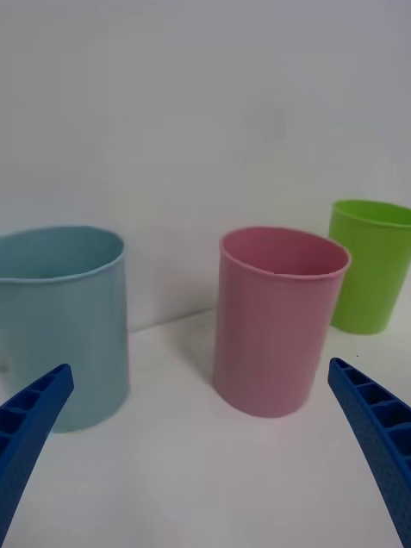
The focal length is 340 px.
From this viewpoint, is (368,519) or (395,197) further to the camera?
(395,197)

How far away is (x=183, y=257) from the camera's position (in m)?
0.613

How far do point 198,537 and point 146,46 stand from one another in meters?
0.577

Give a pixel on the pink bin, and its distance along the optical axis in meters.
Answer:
(277,320), 0.386 meters

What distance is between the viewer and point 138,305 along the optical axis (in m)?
0.601

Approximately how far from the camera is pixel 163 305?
631 mm

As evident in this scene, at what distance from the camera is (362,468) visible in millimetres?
395

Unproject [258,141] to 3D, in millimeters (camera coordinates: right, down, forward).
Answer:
(94, -234, 598)

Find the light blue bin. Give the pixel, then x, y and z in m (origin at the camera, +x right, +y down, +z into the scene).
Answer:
(59, 325), at (-0.154, 0.054, 0.353)

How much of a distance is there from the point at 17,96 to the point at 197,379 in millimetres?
447

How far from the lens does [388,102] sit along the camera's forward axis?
2.392ft

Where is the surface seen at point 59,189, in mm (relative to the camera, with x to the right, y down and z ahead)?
(-199, -116, 461)

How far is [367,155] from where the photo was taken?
760 millimetres

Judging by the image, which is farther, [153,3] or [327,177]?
[327,177]

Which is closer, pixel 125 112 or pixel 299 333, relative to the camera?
pixel 299 333

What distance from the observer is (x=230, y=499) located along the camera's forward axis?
362 mm

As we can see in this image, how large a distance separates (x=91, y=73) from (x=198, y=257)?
0.329 meters

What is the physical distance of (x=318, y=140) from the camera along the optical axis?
2.194 feet

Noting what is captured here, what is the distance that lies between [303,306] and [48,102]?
393 millimetres
